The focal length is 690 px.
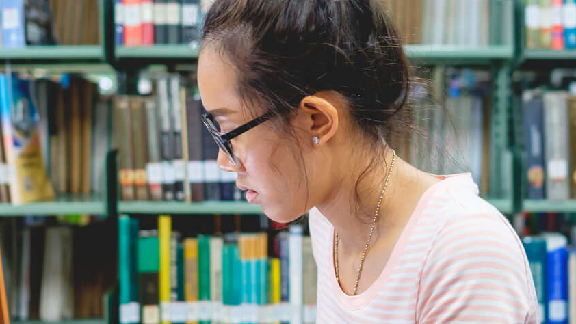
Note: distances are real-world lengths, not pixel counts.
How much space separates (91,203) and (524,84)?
1.31 m

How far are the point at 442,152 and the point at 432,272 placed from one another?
0.31 m

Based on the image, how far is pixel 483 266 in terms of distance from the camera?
712mm

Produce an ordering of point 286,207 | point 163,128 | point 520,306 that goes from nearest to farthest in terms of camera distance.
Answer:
point 520,306, point 286,207, point 163,128

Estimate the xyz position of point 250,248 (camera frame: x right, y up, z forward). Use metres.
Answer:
(-0.10, -0.23, 1.87)

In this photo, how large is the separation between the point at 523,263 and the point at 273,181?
0.31 m

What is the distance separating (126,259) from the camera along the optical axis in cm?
188

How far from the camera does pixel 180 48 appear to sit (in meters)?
1.84

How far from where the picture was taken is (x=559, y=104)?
1819 mm

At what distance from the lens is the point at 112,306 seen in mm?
1870

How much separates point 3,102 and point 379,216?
1317 mm

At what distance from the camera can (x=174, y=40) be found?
1887 mm

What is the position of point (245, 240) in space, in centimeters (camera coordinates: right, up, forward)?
(-11, -21, 186)

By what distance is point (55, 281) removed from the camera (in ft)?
6.79

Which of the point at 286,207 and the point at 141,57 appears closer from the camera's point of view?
the point at 286,207

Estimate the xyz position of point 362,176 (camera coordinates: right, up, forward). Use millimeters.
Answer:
(98, -18, 896)

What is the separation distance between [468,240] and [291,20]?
32 cm

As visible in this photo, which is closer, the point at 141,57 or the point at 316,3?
the point at 316,3

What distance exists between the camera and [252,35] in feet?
2.68

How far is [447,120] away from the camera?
72.6 inches

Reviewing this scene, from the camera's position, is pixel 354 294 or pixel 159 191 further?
pixel 159 191

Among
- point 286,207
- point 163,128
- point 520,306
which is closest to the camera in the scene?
point 520,306

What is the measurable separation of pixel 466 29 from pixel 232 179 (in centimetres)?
76
